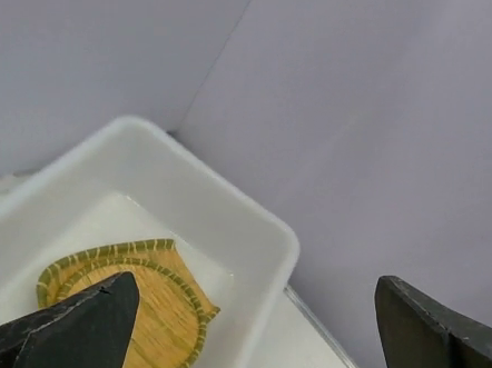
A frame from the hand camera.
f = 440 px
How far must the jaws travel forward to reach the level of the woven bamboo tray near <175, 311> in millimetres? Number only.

202

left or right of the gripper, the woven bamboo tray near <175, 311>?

left

